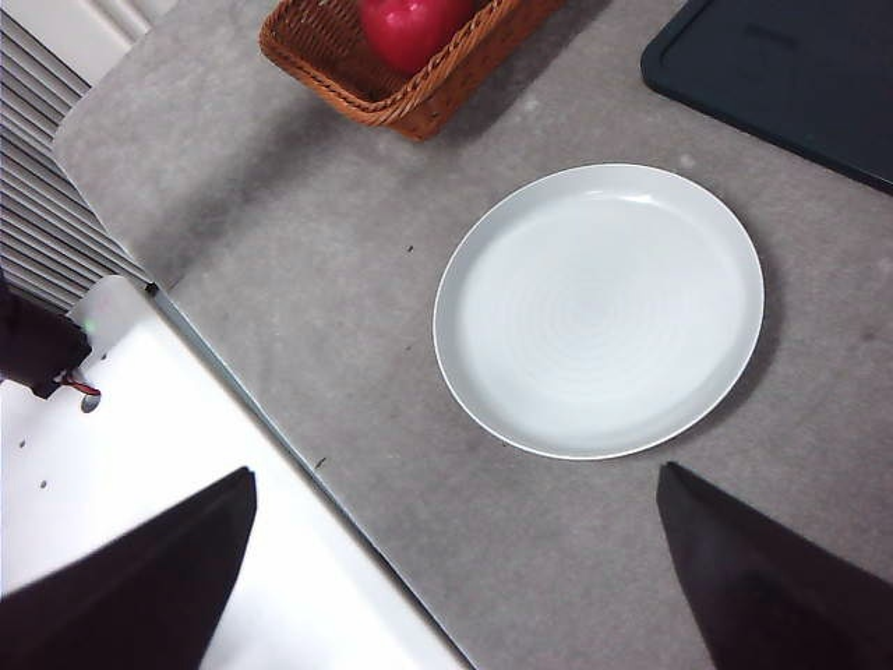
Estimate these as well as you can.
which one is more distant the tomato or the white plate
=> The tomato
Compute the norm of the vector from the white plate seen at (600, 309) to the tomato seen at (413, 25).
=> 24.8 centimetres
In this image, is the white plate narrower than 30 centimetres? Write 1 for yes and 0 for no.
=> 1
